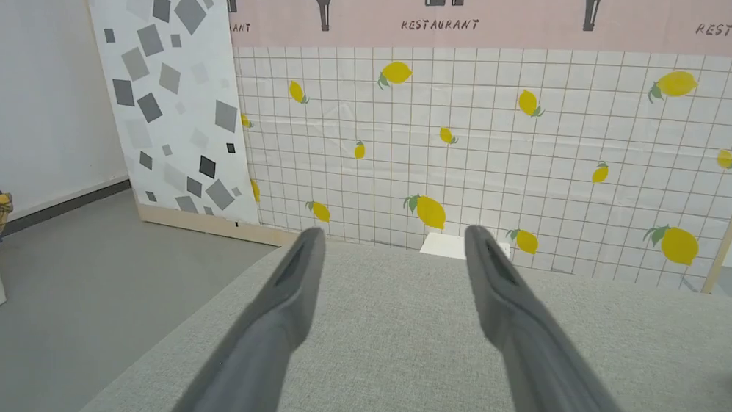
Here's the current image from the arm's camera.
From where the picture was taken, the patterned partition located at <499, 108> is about 83.5 cm away.
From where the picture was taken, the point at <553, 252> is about 91.3 cm away.
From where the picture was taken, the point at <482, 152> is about 88.6 cm away.
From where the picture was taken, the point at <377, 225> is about 107.3 cm away.
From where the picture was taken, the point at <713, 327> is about 32.3 cm away.
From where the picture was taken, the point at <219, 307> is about 40.8 cm away.
